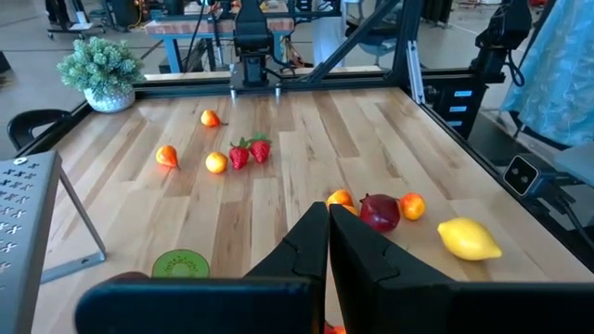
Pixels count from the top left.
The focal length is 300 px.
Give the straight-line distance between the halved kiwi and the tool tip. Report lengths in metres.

Approximately 0.231 metres.

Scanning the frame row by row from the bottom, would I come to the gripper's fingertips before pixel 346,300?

No.

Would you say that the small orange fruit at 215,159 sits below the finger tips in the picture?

No.

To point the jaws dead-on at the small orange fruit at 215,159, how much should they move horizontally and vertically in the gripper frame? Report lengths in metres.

Left: 0.138 metres / down: 0.087 metres.

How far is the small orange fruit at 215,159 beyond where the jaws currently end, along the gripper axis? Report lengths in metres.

Approximately 0.339 metres.

